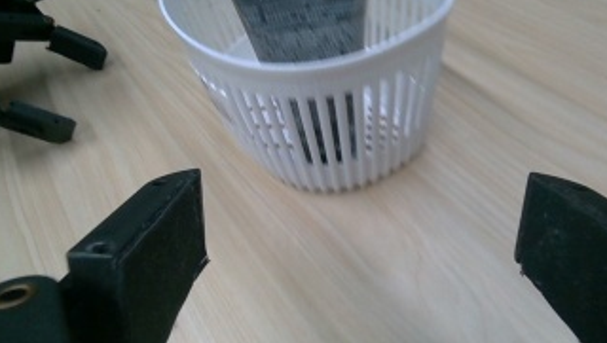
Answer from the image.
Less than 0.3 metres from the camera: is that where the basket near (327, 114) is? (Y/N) Y
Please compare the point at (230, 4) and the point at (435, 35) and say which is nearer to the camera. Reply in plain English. The point at (435, 35) sits closer.
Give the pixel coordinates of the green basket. This image doesn't seem to have a green basket in it.
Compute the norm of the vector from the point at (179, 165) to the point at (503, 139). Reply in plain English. That's roughly 0.208 metres.
